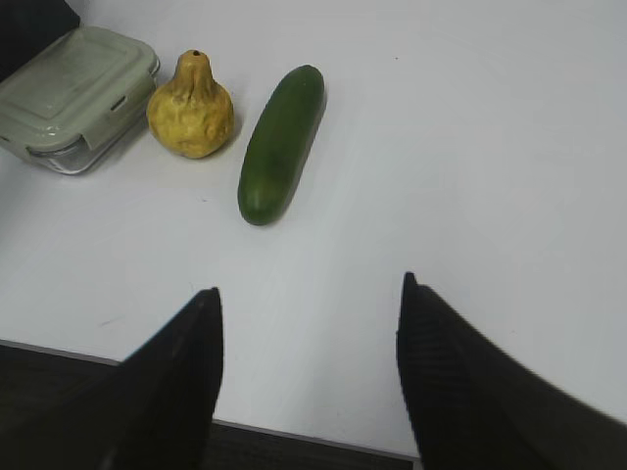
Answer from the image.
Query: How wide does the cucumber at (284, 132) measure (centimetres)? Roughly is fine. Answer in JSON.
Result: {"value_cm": 5}
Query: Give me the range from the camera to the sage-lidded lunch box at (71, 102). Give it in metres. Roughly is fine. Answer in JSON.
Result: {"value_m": 0.39}
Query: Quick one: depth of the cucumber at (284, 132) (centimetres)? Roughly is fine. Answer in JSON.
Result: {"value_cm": 41}
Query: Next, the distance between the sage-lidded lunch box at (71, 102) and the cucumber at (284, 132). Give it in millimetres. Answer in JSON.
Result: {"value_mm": 174}
